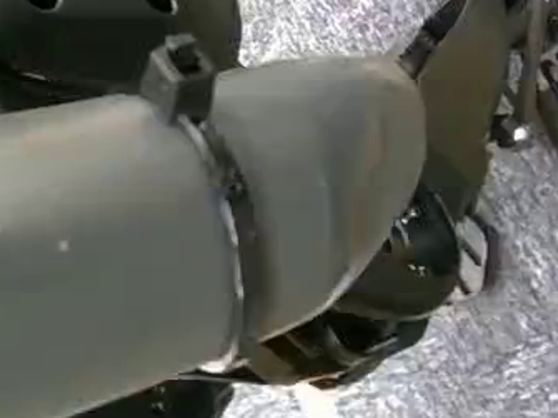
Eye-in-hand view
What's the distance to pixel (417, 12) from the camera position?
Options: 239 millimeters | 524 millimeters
524 millimeters
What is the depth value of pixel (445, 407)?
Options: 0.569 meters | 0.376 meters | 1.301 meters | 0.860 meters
0.569 meters
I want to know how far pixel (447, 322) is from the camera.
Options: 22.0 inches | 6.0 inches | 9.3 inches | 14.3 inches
22.0 inches
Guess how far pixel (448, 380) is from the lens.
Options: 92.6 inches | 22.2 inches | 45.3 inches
22.2 inches
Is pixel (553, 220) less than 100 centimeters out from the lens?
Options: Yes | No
Yes
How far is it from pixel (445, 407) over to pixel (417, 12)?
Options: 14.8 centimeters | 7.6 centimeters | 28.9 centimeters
28.9 centimeters
